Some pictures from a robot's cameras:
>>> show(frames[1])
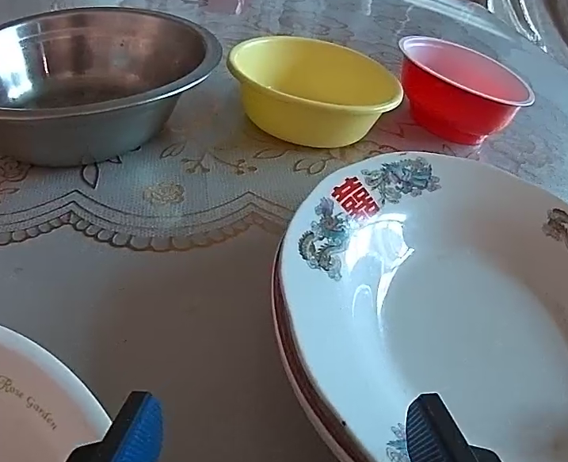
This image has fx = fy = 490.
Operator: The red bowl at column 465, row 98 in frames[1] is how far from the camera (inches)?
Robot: Roughly 12.5 inches
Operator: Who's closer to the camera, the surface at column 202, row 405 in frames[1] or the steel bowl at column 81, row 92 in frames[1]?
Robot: The surface at column 202, row 405 in frames[1]
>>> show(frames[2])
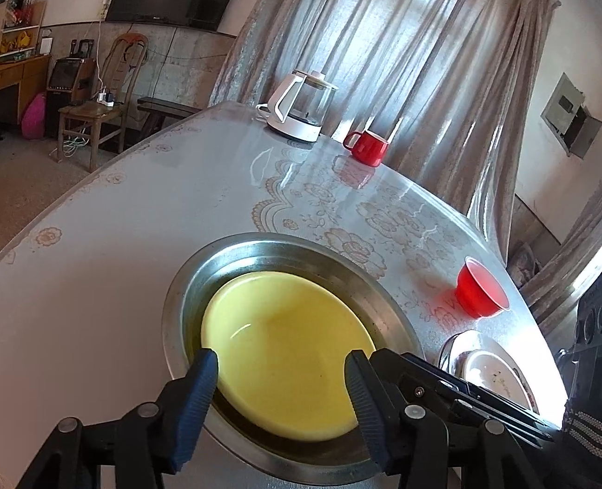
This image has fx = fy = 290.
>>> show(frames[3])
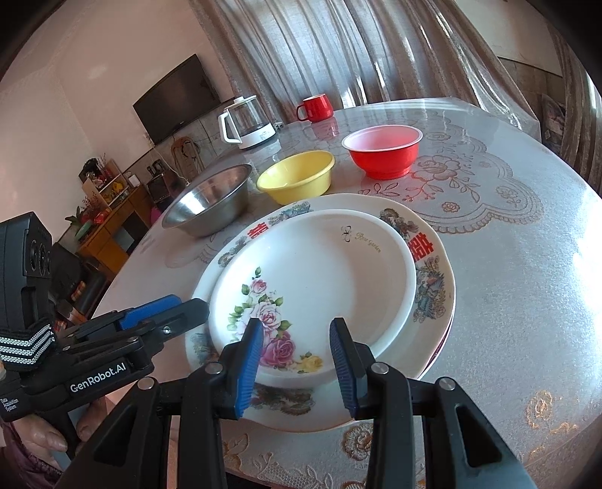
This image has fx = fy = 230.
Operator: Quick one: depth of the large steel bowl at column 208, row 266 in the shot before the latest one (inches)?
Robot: Roughly 6.5 inches
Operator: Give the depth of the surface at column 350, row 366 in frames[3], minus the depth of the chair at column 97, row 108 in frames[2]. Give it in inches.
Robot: -53.0 inches
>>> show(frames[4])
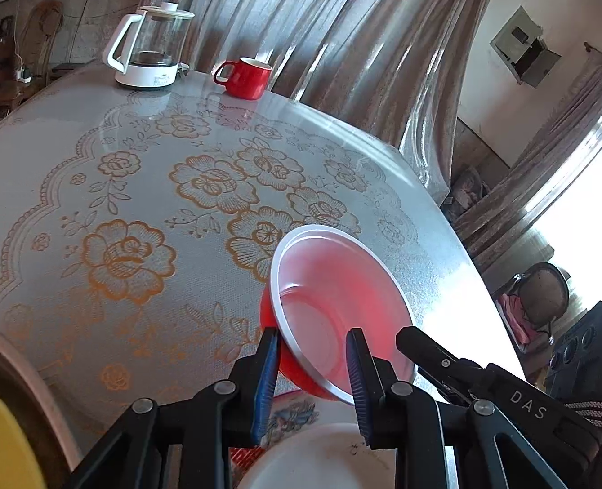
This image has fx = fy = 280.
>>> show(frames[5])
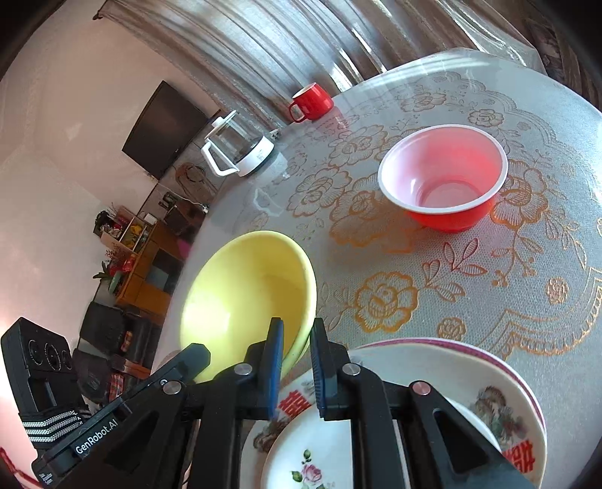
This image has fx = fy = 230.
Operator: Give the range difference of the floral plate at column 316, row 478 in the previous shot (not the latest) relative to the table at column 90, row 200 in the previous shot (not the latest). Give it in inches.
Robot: Roughly -3.2 inches
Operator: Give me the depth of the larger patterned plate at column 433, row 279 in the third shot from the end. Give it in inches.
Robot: Roughly 4.8 inches
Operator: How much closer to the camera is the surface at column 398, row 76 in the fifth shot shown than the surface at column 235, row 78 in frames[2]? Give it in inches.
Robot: 48.6 inches
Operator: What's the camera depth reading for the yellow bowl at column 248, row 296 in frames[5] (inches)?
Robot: Roughly 7.4 inches
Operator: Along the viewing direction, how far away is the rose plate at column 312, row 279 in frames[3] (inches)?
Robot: Roughly 7.4 inches
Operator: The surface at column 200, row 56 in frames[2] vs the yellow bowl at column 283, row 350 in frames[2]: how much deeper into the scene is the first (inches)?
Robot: Roughly 55.4 inches
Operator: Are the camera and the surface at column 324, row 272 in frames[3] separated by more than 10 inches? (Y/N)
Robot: N
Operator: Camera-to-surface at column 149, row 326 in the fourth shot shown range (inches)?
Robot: Roughly 7.1 inches
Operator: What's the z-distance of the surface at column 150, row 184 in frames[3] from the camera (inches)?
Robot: Roughly 90.8 inches
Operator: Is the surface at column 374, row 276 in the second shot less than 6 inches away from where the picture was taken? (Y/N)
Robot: N
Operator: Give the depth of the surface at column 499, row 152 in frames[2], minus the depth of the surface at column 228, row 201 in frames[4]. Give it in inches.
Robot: 50.9 inches
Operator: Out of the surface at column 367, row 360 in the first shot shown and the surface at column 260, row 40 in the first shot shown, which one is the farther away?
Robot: The surface at column 260, row 40 in the first shot shown
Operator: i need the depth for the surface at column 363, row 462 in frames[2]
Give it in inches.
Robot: Roughly 4.1 inches
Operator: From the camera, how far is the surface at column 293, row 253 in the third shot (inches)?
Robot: Roughly 8.4 inches
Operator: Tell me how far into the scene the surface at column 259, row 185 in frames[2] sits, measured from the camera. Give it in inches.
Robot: Roughly 15.5 inches
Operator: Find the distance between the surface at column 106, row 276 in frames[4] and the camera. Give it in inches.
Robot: Roughly 7.3 inches
